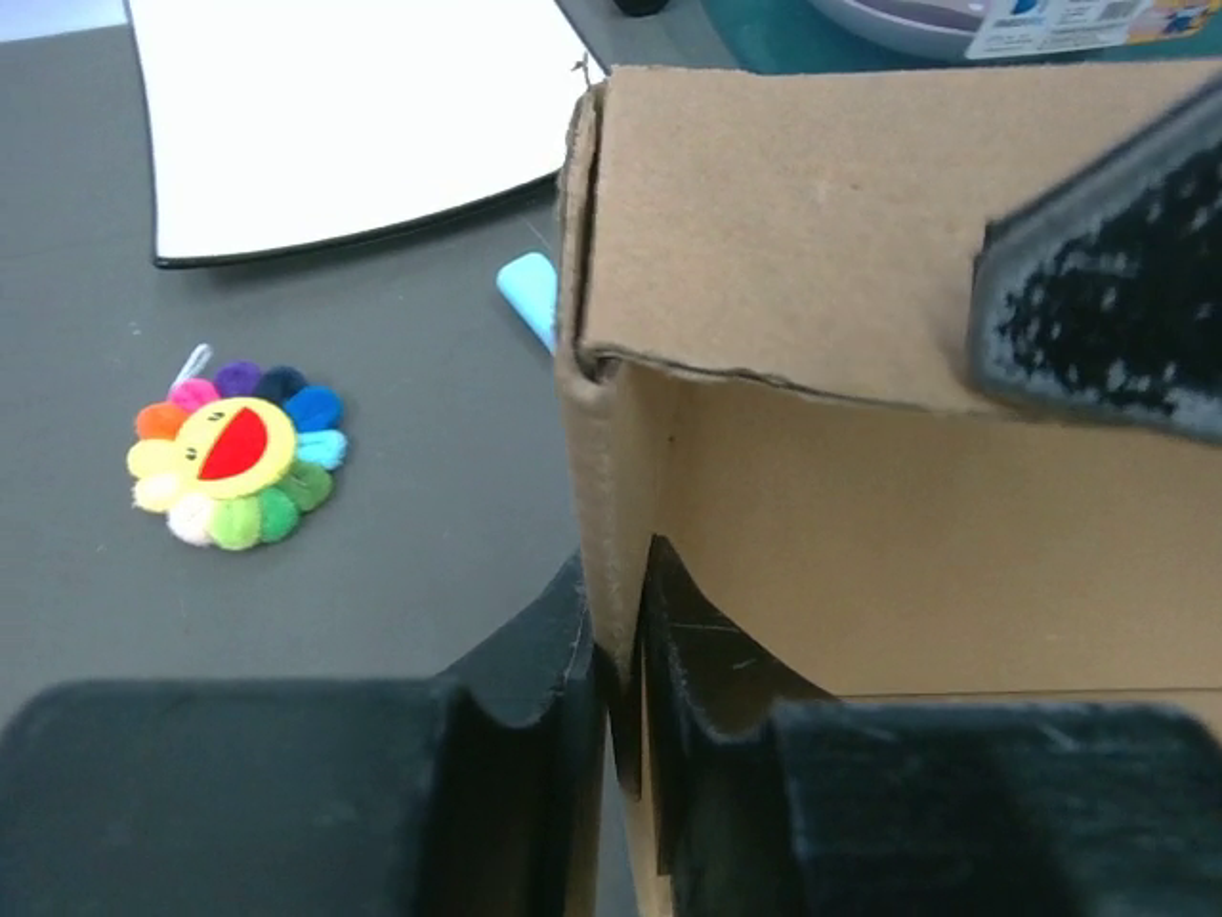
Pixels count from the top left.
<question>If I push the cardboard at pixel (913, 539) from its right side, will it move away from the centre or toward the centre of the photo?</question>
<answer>toward the centre</answer>
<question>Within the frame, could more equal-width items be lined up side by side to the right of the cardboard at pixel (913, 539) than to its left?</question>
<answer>no</answer>
